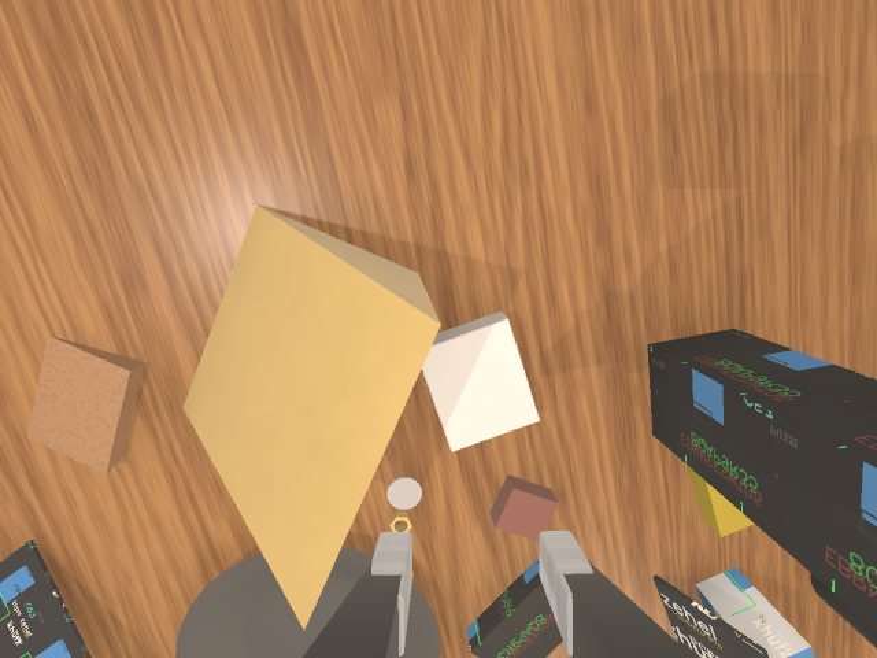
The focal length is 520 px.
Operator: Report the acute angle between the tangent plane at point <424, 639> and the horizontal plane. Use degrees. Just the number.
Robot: 31
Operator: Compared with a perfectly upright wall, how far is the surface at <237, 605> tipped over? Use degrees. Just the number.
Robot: 64
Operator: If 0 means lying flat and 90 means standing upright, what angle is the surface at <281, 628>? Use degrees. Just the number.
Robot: 0
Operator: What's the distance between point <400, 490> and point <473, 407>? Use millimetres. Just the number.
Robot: 80
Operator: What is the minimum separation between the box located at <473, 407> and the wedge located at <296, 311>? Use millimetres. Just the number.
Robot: 14
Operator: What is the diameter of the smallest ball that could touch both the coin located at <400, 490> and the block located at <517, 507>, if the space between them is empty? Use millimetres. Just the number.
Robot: 49
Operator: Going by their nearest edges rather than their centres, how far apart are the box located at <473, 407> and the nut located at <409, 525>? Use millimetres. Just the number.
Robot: 59
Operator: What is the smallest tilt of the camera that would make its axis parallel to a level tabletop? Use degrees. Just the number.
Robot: 75
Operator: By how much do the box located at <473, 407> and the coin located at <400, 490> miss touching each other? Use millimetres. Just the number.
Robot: 37
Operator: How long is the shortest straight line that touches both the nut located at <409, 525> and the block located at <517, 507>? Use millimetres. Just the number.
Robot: 53
